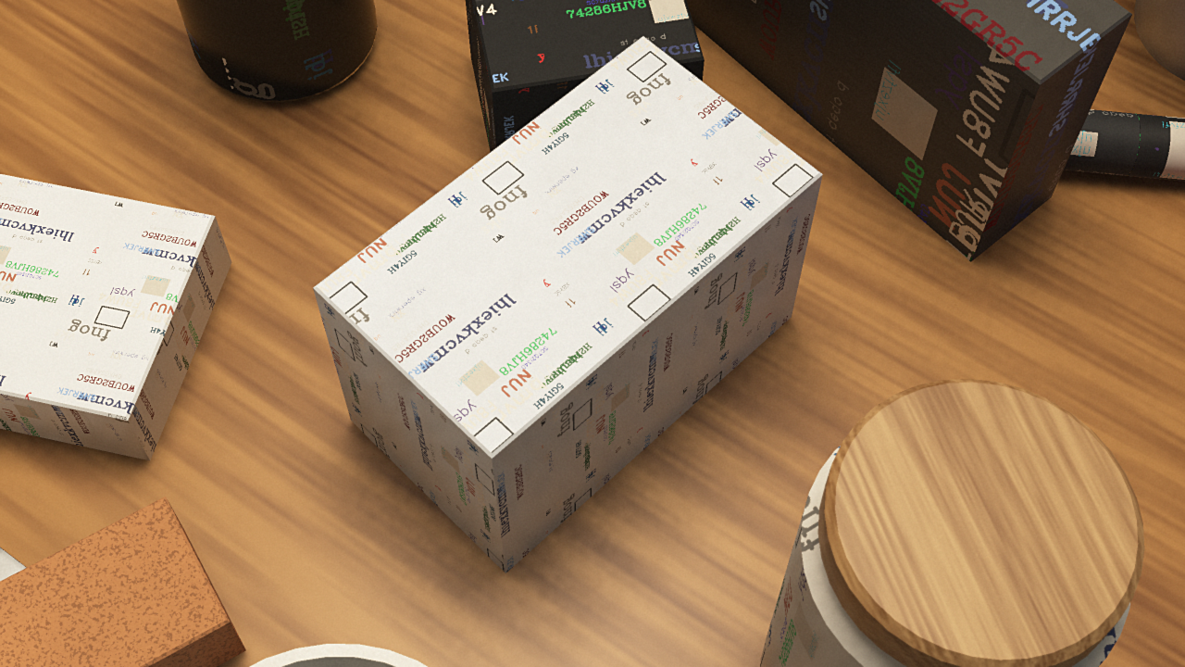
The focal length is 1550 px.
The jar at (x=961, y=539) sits 0.329 m from the camera.
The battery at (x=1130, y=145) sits 0.514 m from the camera.
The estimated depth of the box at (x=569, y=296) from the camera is 0.413 m.
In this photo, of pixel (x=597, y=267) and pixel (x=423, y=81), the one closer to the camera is pixel (x=597, y=267).
